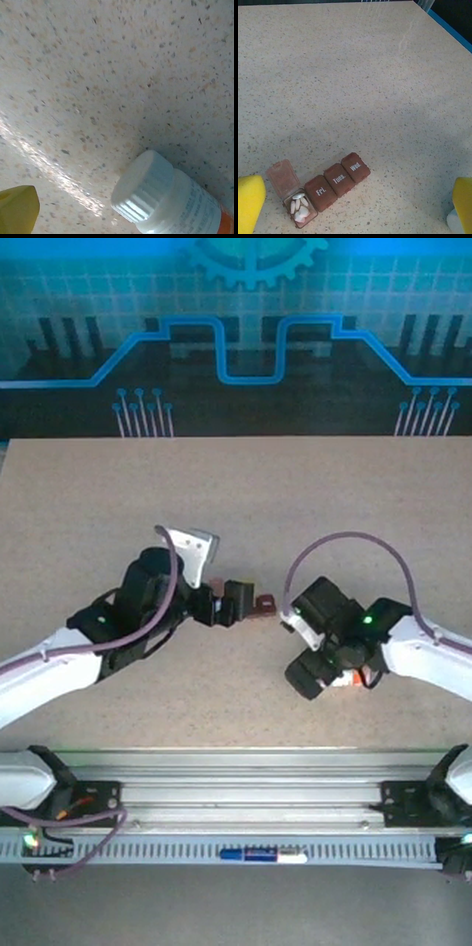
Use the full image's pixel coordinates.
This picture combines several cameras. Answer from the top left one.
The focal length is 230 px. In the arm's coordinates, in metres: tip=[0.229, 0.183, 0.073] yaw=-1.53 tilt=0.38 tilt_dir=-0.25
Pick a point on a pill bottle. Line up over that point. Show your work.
Pill bottle: pixel (176, 211)
Spot straight below the gripper: (137, 167)
Offset right in the image ~ 0.019 m
Offset up in the image ~ -0.020 m
Image right, in the arm's axes = (cos(yaw), sin(yaw)) = (cos(-1.53), sin(-1.53)) = (0.041, -0.999)
Image up, in the arm's axes = (-sin(yaw), cos(yaw)) = (0.999, 0.041)
Move = offset right * image right + offset up * image up = 0.019 * (0.041, -0.999) + (-0.020) * (0.999, 0.041) = (-0.019, -0.020) m
New position = tip + move = (0.229, 0.183) + (-0.019, -0.020) = (0.210, 0.163) m
Distance to move = sqrt((-0.019)**2 + (-0.020)**2) = 0.028 m
Lined up to begin with (within 0.02 m)? 0.028 >= 0.02, so no
